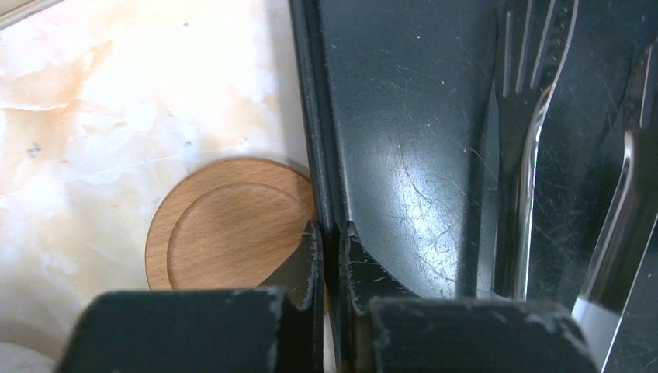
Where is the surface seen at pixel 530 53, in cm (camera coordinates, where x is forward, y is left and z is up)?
(17.2, -10.2, 6.9)

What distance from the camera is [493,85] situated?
0.171m

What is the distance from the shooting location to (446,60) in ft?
0.547

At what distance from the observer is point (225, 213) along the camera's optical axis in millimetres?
157

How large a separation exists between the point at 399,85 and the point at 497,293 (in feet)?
0.387

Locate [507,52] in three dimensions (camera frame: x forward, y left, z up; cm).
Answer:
(17.1, -8.9, 6.9)

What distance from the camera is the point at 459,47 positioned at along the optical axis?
0.167 m

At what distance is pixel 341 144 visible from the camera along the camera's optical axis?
163 millimetres

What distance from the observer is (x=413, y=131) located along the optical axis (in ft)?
0.545

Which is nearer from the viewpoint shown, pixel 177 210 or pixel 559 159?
pixel 177 210

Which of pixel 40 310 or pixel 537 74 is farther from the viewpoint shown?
pixel 537 74

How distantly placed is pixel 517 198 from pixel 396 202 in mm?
71

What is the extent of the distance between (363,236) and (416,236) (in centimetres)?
2.7

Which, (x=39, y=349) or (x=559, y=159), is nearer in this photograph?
(x=39, y=349)

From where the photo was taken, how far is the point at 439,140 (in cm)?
16.8

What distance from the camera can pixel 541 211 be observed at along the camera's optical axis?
188 mm

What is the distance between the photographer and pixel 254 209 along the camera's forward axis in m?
0.158

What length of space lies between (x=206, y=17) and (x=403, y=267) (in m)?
0.152

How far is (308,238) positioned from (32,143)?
13.4 centimetres

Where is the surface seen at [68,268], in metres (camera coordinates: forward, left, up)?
(0.150, 0.120, -0.037)

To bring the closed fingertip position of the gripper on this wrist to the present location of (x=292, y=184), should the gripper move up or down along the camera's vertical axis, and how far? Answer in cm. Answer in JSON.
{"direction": "up", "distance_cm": 2.0}

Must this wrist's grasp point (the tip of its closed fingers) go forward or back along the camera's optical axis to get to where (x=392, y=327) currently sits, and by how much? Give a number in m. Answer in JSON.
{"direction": "back", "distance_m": 0.112}

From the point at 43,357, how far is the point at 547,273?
0.789 feet

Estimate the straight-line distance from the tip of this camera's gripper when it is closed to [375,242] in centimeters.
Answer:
2.7

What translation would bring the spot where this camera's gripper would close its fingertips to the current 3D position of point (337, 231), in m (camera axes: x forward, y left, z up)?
(0.003, -0.001, -0.001)
